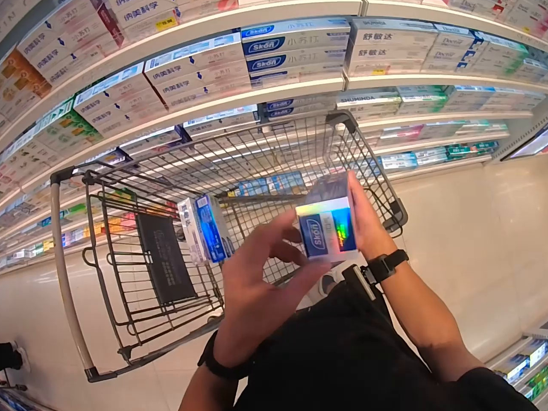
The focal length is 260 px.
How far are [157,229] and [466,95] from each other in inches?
45.05

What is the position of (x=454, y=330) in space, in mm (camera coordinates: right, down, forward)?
(260, 186, 286)

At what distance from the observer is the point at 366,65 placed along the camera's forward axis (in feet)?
1.885

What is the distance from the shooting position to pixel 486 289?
3.788ft

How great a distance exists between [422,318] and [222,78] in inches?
24.45

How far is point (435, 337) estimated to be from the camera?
0.292 metres

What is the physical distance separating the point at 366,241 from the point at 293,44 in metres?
0.429

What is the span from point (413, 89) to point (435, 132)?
351mm

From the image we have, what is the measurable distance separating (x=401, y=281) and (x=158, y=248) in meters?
0.615

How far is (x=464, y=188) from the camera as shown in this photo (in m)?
1.366

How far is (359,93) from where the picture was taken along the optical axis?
76.9 centimetres

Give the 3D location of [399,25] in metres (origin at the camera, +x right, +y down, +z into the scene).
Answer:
(0.275, -0.428, 0.455)

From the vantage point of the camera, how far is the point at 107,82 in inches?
18.48

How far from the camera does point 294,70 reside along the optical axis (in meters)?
0.570

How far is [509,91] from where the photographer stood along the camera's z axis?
0.664 meters

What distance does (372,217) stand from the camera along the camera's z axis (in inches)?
15.20

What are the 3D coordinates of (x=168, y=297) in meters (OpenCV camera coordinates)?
(-0.286, 0.239, 0.630)
